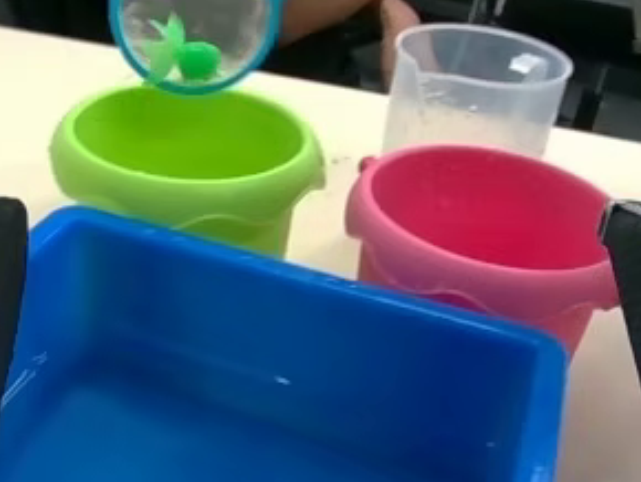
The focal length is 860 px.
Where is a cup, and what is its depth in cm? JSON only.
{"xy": [474, 85], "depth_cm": 40.6}
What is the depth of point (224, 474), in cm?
30.4
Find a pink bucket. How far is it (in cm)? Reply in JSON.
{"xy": [478, 228], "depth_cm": 39.9}
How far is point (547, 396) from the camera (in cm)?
26.5
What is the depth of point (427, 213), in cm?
39.5
